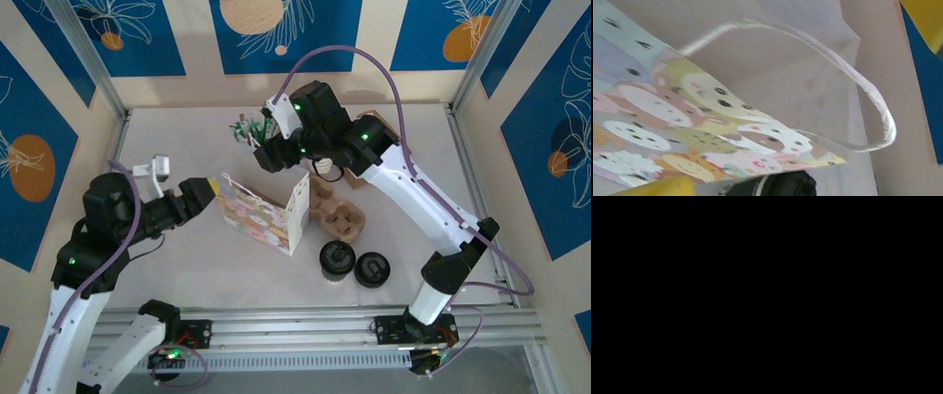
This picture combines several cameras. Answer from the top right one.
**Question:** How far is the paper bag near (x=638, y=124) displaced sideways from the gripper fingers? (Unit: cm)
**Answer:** 12.7 centimetres to the left

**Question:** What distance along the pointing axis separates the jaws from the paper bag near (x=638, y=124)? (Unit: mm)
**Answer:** 131 millimetres

